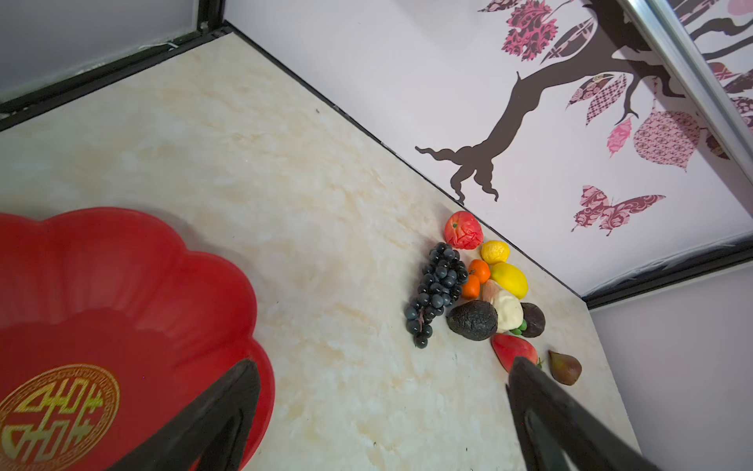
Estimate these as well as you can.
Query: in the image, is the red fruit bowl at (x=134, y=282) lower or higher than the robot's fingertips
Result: In the image, the red fruit bowl at (x=134, y=282) appears higher than the robot's fingertips.
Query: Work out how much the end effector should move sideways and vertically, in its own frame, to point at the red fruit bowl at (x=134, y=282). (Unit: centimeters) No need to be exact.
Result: You'd move 21 centimeters left and 5 centimeters down.
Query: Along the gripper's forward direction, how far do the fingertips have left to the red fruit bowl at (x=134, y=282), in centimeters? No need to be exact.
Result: Estimated 12 centimeters.
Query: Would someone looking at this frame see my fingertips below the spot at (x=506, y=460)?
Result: No.
